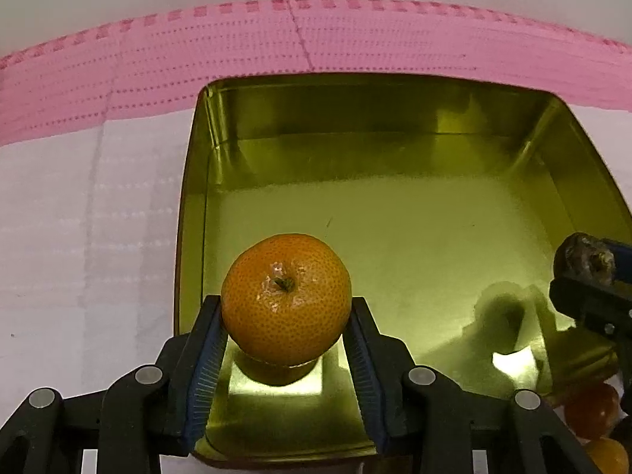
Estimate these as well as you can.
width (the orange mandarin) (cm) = 4.1
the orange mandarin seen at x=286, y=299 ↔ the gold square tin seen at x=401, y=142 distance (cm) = 16.1
